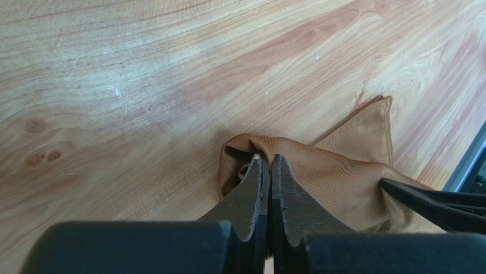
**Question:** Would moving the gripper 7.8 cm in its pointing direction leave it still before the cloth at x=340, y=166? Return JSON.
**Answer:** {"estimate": false}

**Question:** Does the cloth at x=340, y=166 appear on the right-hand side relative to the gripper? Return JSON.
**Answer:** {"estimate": true}

